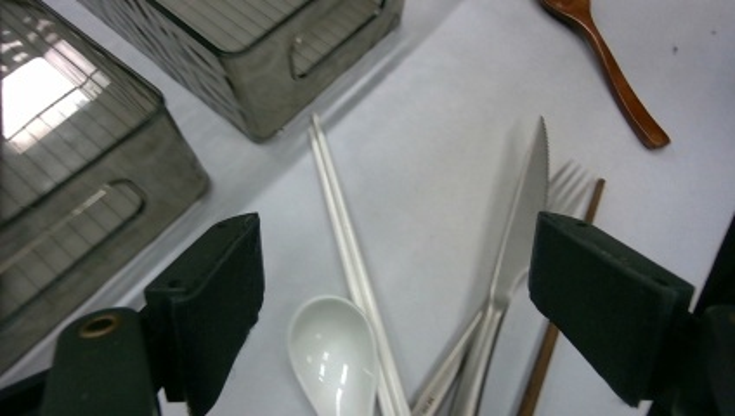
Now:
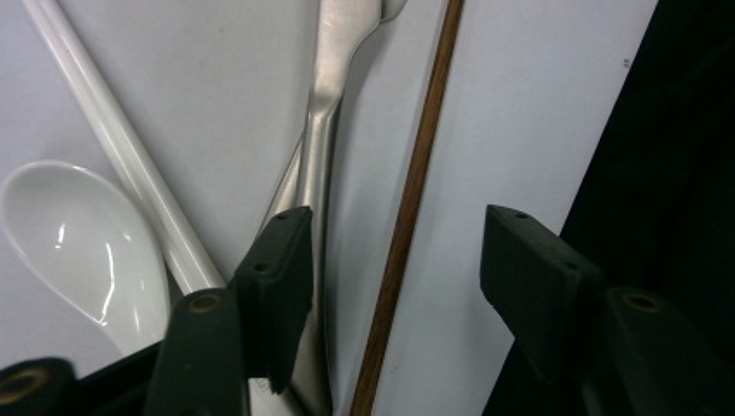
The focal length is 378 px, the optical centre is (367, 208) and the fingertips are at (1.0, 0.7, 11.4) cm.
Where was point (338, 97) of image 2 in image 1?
[507, 304]
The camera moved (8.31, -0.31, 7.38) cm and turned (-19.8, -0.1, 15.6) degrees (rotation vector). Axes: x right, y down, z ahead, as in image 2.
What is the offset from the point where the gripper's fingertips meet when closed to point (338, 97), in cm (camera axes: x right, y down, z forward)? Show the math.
Match in image 1: (507, 304)
Lens distortion: small
Without the rotation = (507, 304) rotated by (19.8, 0.1, -15.6) degrees = (509, 132)
Parallax in x = 509 - 338 = 171 px
Pixels from centre = 509 - 367 = 142 px
Depth = (focal length * move right - pixels from centre * move ahead) / parallax = (378 * 8.31 - 142 * 7.38) / 171 = (3141.18 - 1047.96) / 171 = 2093.22 / 171 = 12.2 cm
Right of the camera = (x - centre x) * depth / focal length = (338 - 367) * 12.2 / 378 = -0.9 cm
Down from the camera = (y - centre y) * depth / focal length = (97 - 208) * 12.2 / 378 = -3.6 cm
Offset = (right, down, depth) - fingertips = (-0.9, -3.6, 12.2) - (1.0, 0.7, 11.4) = (-1.9, -4.3, 0.8) cm
Would closing now pinch that exact spot? no
